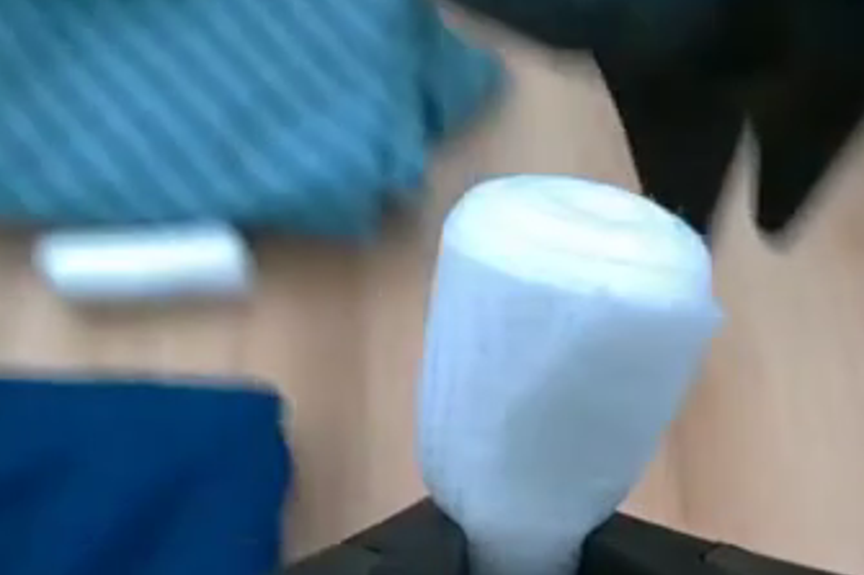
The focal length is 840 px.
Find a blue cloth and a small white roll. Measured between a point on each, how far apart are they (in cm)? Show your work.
Blue cloth: pixel (99, 76), depth ≈ 32.4 cm
Small white roll: pixel (168, 261), depth ≈ 31.9 cm
Offset in the image plane ≈ 7.9 cm
Depth offset = 32.4 − 31.9 = 0.5 cm
Straight-line distance = √(offset in the image plane² + depth offset²) = √(7.9² + 0.5²) = 7.9 cm
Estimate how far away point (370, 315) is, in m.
0.333
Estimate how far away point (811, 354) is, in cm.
32.5
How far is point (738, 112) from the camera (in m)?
0.192
